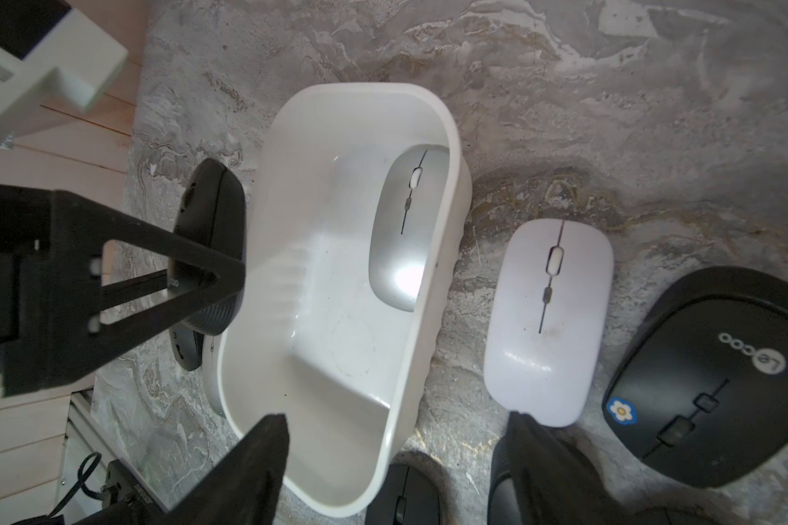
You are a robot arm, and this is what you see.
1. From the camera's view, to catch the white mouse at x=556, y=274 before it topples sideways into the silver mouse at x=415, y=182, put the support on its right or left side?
Left.
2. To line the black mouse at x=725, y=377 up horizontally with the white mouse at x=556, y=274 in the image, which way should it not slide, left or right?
Right.
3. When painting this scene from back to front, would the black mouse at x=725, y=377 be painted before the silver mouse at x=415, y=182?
No.
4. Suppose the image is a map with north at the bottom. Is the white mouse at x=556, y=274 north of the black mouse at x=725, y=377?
No.
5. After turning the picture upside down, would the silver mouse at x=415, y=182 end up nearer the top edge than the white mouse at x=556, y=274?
No.
